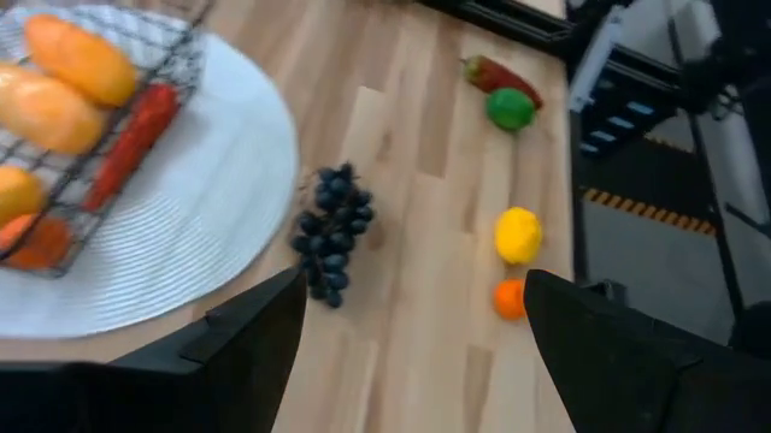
<question>The mango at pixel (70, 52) would fall on which page of a book spread, right or left, if the image is printed mirrored?</question>
<answer>right</answer>
<question>To keep clear of the lemon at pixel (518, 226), which way should the gripper head, right or left, from the camera's view?</question>
<answer>left</answer>
<question>Sliding the mango away from the lemon? Push it left or right, as the camera sees it?</question>
<answer>left</answer>
<question>If I widen the canvas only on the side where the orange at pixel (510, 290) lies relative to the gripper, do I extend the left or right edge?</question>
<answer>right</answer>
<question>Turned upside down, would this picture show the orange at pixel (510, 290) on the gripper's left?</question>
<answer>yes</answer>
